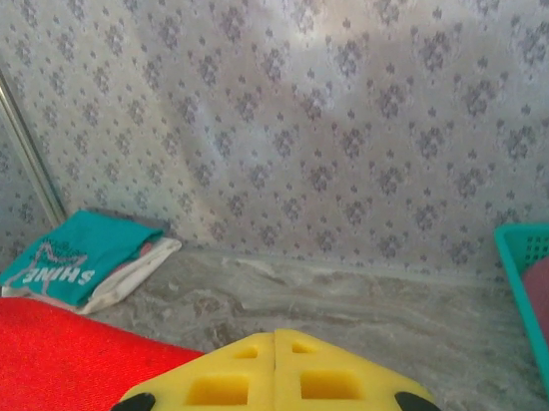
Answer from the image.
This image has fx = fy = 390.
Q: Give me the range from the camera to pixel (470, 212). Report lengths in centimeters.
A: 61.1 centimeters
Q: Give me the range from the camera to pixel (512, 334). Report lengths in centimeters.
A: 53.6 centimeters
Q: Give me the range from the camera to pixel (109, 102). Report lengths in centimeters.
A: 74.2 centimeters
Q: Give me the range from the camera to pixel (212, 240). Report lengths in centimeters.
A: 83.2 centimeters
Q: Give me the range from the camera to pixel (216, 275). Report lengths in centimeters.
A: 74.2 centimeters
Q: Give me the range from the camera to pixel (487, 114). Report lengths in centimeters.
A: 53.4 centimeters
